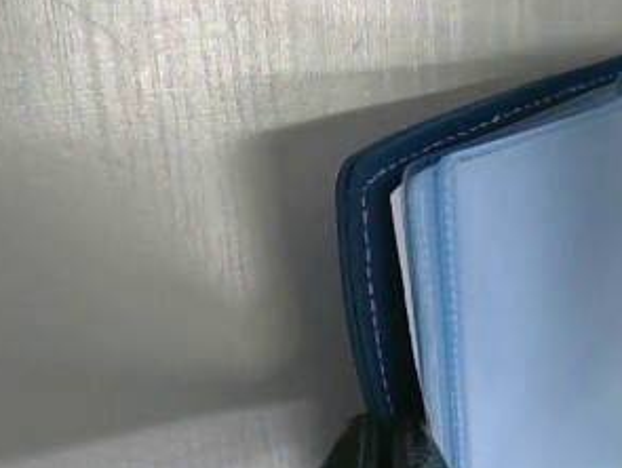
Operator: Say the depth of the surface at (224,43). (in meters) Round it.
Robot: 0.13 m
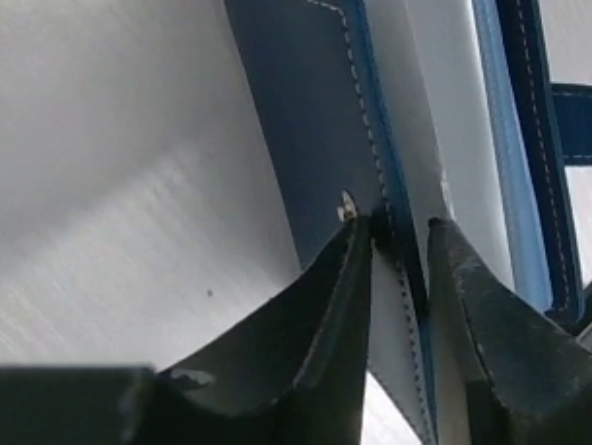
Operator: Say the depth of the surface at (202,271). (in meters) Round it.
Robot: 0.21 m
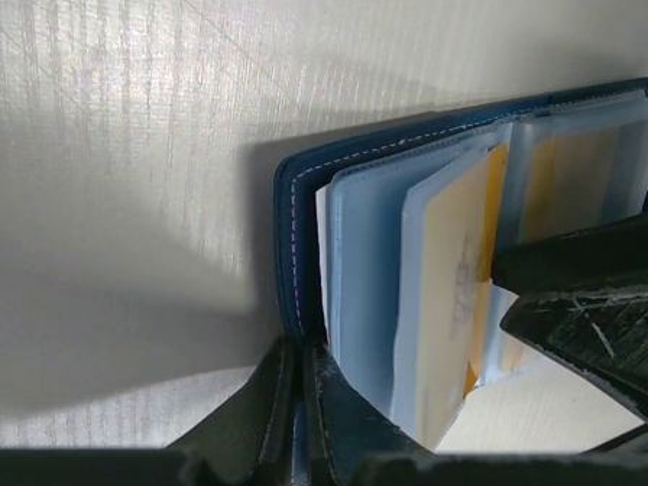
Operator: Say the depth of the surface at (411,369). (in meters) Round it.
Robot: 0.15 m
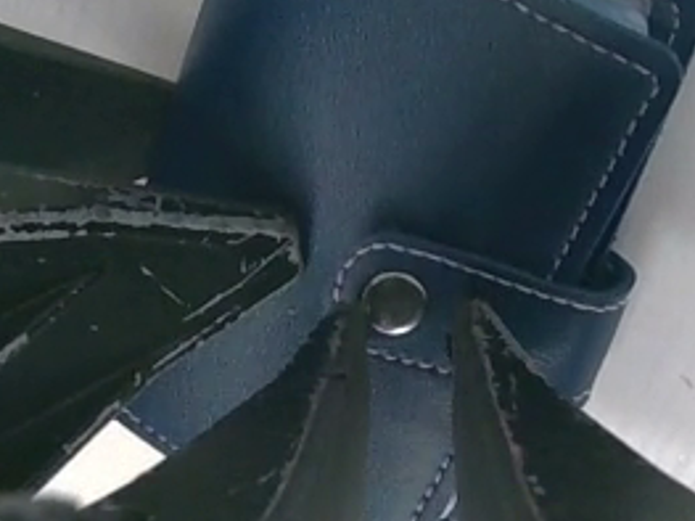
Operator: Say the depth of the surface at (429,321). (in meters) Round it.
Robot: 0.17 m
